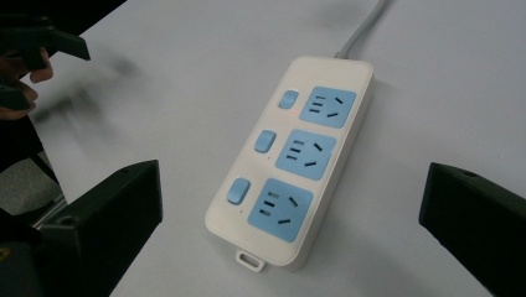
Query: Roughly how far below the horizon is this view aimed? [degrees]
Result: 54 deg
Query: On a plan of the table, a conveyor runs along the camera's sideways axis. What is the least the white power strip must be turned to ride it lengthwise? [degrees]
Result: 62 deg
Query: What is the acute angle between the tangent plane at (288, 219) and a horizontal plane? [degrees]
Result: 1 deg
